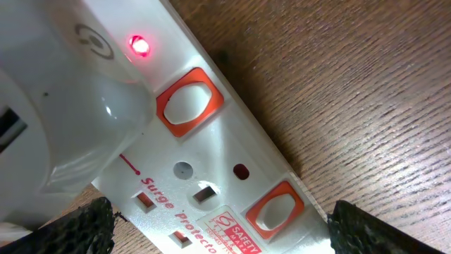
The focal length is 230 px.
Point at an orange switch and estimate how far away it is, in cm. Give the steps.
Position in the image: (189, 103)
Opposite edges: (163, 122), (212, 84)
Apparent span = sqrt((212 - 163)**2 + (122 - 84)**2) = 62 px
Actual span ~ 2.1 cm
Distance = focal length * actual span / apparent span = 230 * 2.1 / 62 = 7.8 cm
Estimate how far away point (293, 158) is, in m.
0.108
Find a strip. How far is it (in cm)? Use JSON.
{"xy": [211, 183], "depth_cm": 8.6}
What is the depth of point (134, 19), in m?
0.070
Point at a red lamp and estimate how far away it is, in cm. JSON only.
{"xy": [139, 46], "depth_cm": 7.1}
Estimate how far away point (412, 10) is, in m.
0.085
